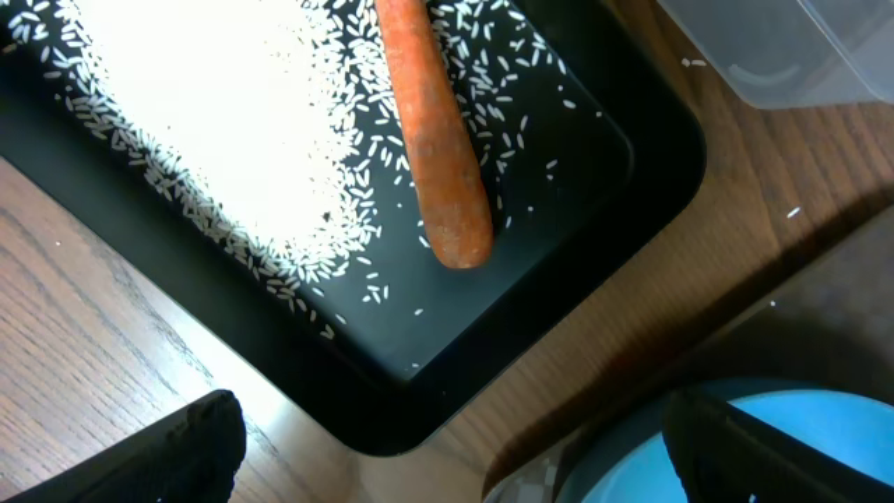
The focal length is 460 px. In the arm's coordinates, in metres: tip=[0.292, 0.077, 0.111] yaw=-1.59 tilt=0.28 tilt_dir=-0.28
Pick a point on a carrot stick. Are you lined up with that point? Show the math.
Carrot stick: at (444, 169)
Going straight down, the gripper lands at: (429, 277)
Error right in the image ≈ 0.006 m
Error up in the image ≈ 0.049 m
Image right, in the arm's axes = (cos(yaw), sin(yaw)) = (cos(-1.59), sin(-1.59)) = (-0.019, -1.000)
Image up, in the arm's axes = (-sin(yaw), cos(yaw)) = (1.000, -0.019)
Move = error right × image right + error up × image up = 0.006 × (-0.019, -1.000) + 0.049 × (1.000, -0.019) = (0.049, -0.007) m
Goal = tip + move = (0.292, 0.077) + (0.049, -0.007) = (0.341, 0.070) m
Distance to move = √(0.049² + (-0.007)²) = 0.049 m
Lined up (within 0.02 m)? 0.049 ≥ 0.02, so no
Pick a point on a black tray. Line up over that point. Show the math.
Black tray: at (383, 407)
Going straight down, the gripper lands at: (429, 277)
Error right in the image ≈ -0.022 m
Error up in the image ≈ -0.062 m
Image right, in the arm's axes = (cos(yaw), sin(yaw)) = (cos(-1.59), sin(-1.59)) = (-0.019, -1.000)
Image up, in the arm's axes = (-sin(yaw), cos(yaw)) = (1.000, -0.019)
Move = error right × image right + error up × image up = -0.022 × (-0.019, -1.000) + (-0.062) × (1.000, -0.019) = (-0.062, 0.023) m
Goal = tip + move = (0.292, 0.077) + (-0.062, 0.023) = (0.230, 0.100) m
Distance to move = √((-0.062)² + 0.023²) = 0.066 m
Lined up already (within 0.02 m)? 0.066 ≥ 0.02, so no
